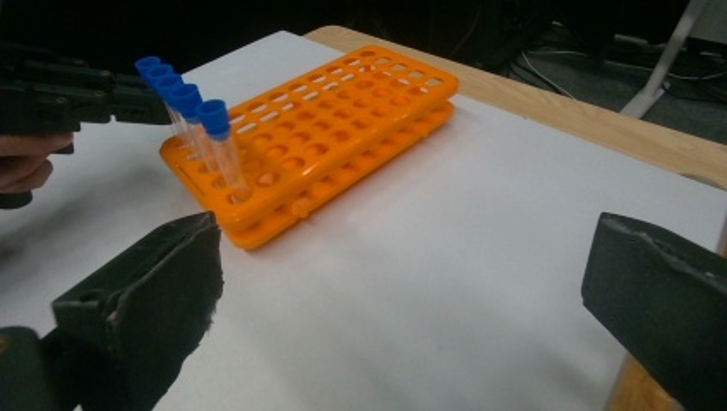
checking depth order, the spot at pixel x=652, y=86 or the spot at pixel x=652, y=298 nearer the camera?
=> the spot at pixel x=652, y=298
If I'm looking through this camera, how far away is the spot at pixel x=506, y=148 in m?
=> 0.339 m
Compute the depth of the rack @ x=343, y=120 in camera coordinates. In m, please. Write "none" for anything that's not in the picture.
=> 0.304 m
